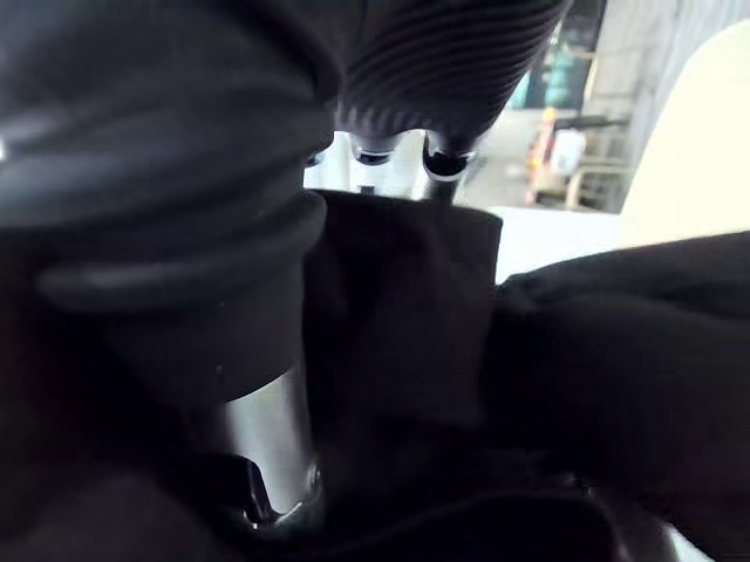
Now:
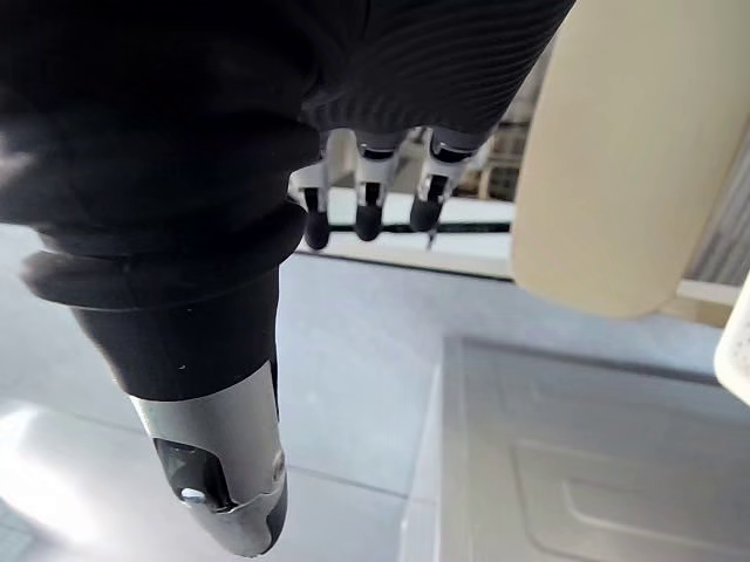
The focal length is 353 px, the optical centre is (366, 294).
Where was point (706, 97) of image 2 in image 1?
out of view
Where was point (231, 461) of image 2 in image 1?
on the gripper
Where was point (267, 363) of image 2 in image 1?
on the gripper
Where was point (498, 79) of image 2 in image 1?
on the gripper
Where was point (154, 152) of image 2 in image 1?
on the gripper
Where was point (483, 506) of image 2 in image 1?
out of view
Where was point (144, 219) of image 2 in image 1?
on the gripper
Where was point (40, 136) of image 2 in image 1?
on the gripper
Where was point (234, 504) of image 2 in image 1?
on the gripper
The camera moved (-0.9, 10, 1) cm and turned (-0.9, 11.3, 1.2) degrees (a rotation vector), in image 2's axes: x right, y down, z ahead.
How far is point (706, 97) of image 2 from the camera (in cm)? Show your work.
Same point in image 1: out of view, so can't triangulate
Depth ≈ 33.3 cm
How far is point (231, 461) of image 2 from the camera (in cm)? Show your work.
Same point in image 1: it moves with the camera, so can't triangulate
Depth ≈ 6.6 cm
